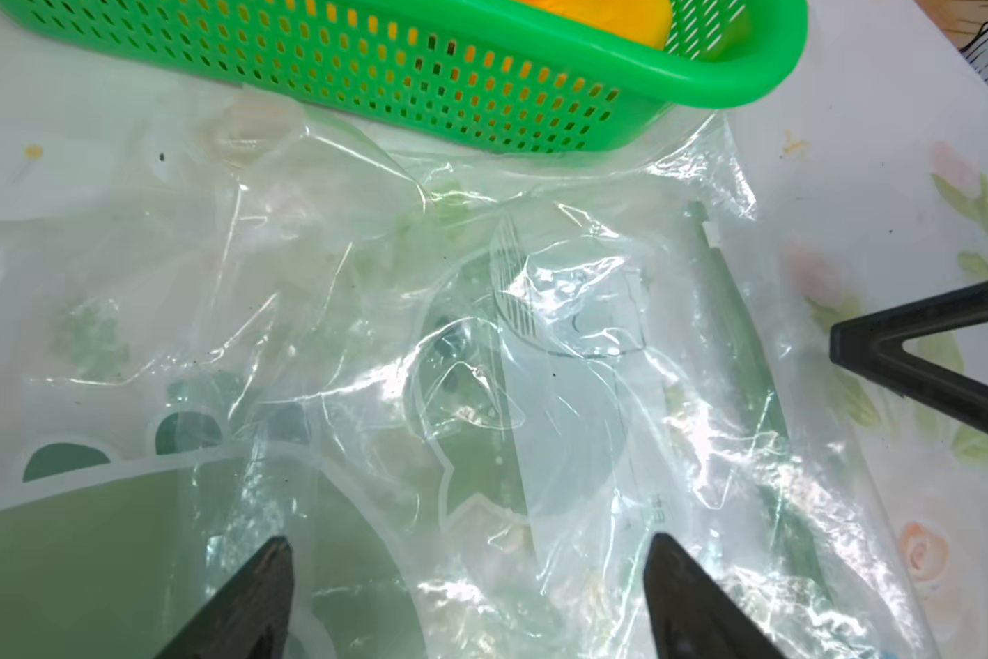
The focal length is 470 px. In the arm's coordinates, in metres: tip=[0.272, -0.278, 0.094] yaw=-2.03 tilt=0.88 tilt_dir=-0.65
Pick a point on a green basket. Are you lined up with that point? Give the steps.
Green basket: pixel (327, 40)
Where the gripper would land if it went straight down: (423, 537)
Offset right in the image ≈ -0.050 m
Offset up in the image ≈ 0.168 m
Image right, in the arm's axes = (cos(yaw), sin(yaw)) = (cos(-2.03), sin(-2.03)) = (-0.443, -0.896)
Image up, in the arm's axes = (-sin(yaw), cos(yaw)) = (0.896, -0.443)
Move = offset right × image right + offset up × image up = -0.050 × (-0.443, -0.896) + 0.168 × (0.896, -0.443) = (0.173, -0.030) m
Goal = tip + move = (0.272, -0.278) + (0.173, -0.030) = (0.445, -0.308) m
Distance to move = √(0.173² + (-0.030)²) = 0.176 m
Lined up (within 0.02 m)? 0.176 ≥ 0.02, so no
